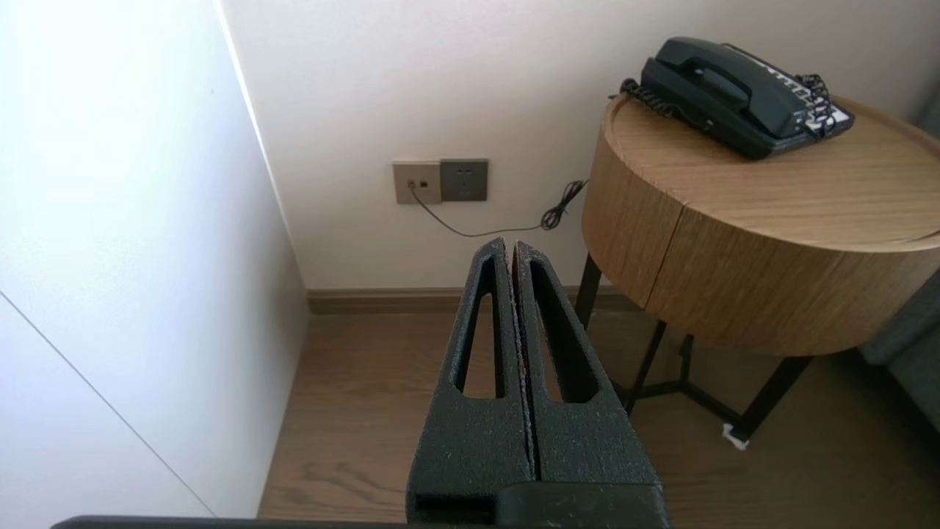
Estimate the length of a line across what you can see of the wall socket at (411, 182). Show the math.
Actual span ≈ 8.4 cm
Endpoints: (394, 182), (440, 182)
Apparent span = 440 - 394 = 46 px
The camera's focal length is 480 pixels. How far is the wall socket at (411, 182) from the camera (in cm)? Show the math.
Depth = focal length · actual span / apparent span = 480 · 8.4 / 46 = 87.7 cm
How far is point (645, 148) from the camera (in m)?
0.586
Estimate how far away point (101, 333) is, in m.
0.435
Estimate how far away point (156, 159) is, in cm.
49.8
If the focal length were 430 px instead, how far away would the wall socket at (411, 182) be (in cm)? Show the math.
Depth = focal length · actual span / apparent span = 430 · 8.4 / 46 = 78.5 cm
